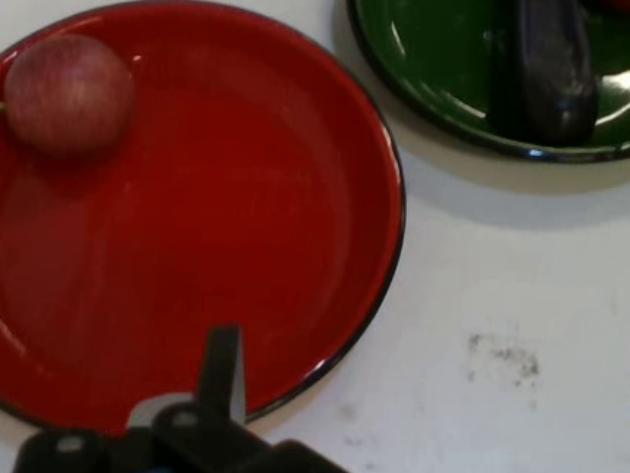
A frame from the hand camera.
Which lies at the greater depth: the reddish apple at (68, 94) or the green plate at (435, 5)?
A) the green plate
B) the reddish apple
A)
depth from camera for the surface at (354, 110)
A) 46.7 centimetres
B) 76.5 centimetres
A)
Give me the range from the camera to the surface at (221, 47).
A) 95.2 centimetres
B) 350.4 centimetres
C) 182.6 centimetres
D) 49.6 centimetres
D)
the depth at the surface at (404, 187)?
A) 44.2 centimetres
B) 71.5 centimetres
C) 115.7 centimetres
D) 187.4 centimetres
A)
